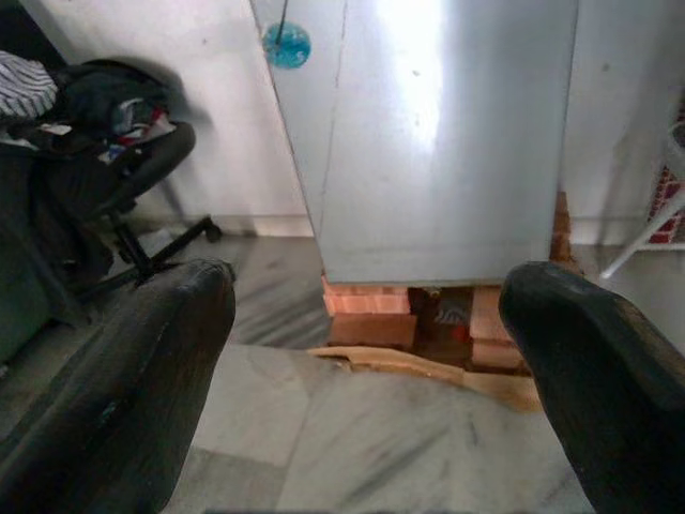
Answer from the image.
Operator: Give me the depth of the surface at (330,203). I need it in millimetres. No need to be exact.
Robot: 851 mm
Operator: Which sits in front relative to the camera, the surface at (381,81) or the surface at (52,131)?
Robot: the surface at (381,81)
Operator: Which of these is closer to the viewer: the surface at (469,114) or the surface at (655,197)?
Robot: the surface at (469,114)
